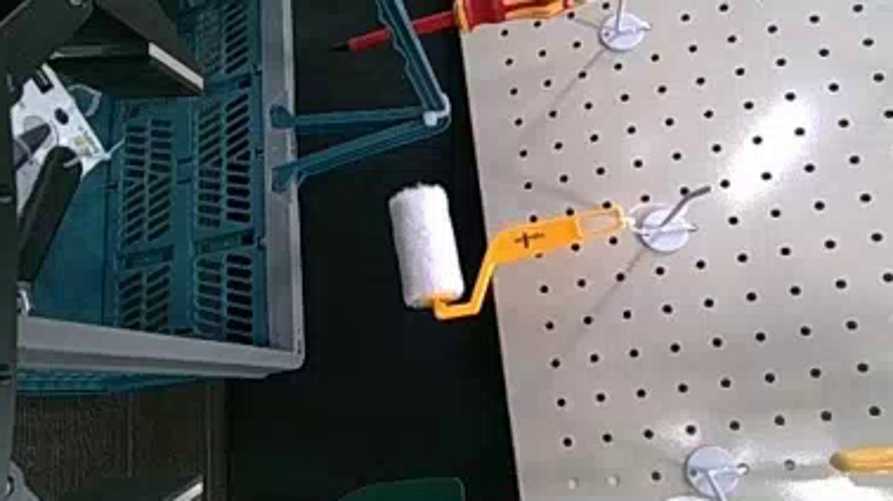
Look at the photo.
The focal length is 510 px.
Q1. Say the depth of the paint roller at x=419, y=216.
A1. 35.1 centimeters

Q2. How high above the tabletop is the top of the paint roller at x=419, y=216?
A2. 9.7 centimeters

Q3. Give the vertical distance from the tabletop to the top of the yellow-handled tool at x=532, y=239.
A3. 6.9 centimeters

